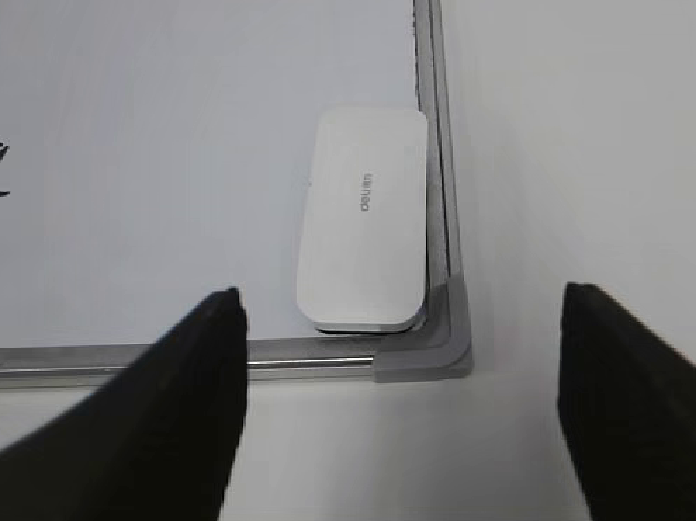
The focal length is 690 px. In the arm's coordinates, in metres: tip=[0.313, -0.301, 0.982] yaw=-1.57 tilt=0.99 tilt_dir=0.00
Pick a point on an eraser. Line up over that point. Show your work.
Eraser: pixel (366, 221)
Going straight down, the gripper lands at: (398, 509)
Error right in the picture ≈ -0.015 m
Error up in the picture ≈ 0.131 m
Picture right, in the arm's axes = (cos(yaw), sin(yaw)) = (cos(-1.57), sin(-1.57)) = (0.001, -1.000)
Picture up, in the arm's axes = (-sin(yaw), cos(yaw)) = (1.000, 0.001)
Move = error right × picture right + error up × picture up = -0.015 × (0.001, -1.000) + 0.131 × (1.000, 0.001) = (0.131, 0.015) m
Target = tip + move = (0.313, -0.301) + (0.131, 0.015) = (0.444, -0.286) m
Length of the move = √(0.131² + 0.015²) = 0.132 m
Lined up before moving (within 0.02 m)? 0.132 ≥ 0.02, so no
